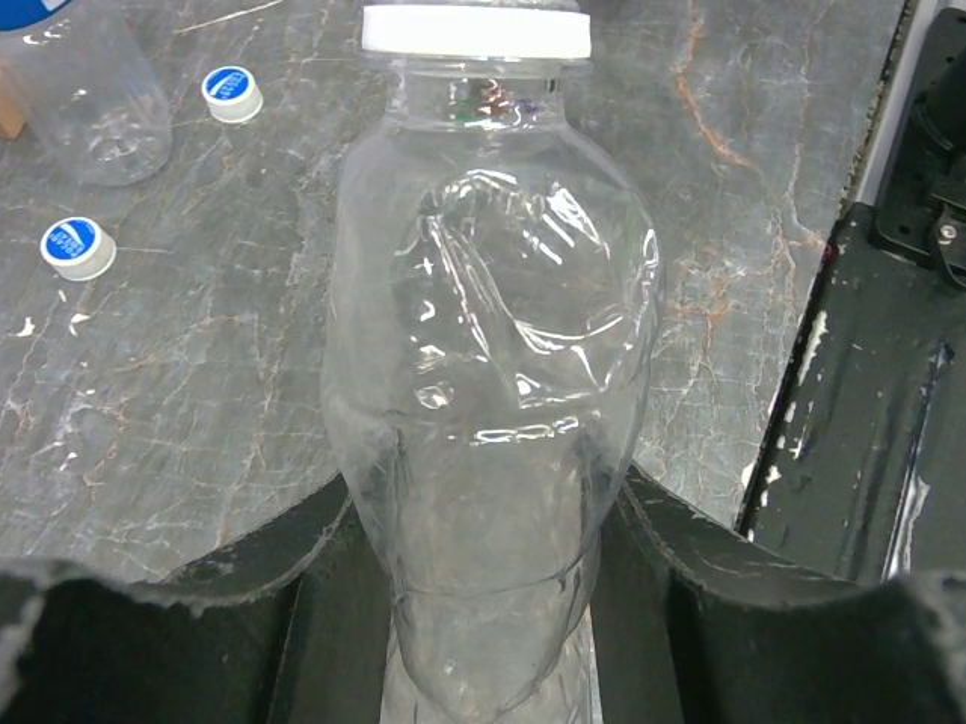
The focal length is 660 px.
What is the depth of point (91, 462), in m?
0.296
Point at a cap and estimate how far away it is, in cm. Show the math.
Location: (77, 248)
Opposite edges: (54, 225), (101, 271)
Span in pixels = √((101 - 54)² + (271 - 225)²) = 66 px
True span ≈ 3.2 cm
Depth = focal length × true span / span in pixels = 660 × 3.2 / 66 = 32.0 cm
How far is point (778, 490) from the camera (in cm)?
29.8
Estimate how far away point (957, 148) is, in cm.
35.8
